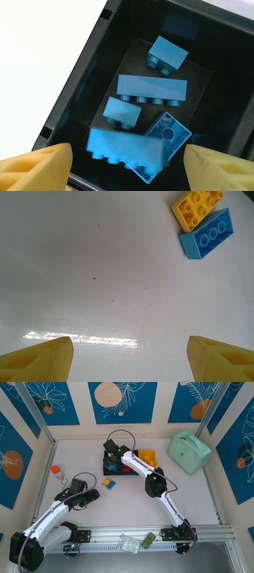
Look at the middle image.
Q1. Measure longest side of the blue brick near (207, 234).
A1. 6.7 cm

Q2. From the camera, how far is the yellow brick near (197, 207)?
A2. 16.4 cm

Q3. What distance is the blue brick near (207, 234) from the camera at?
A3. 17.4 cm

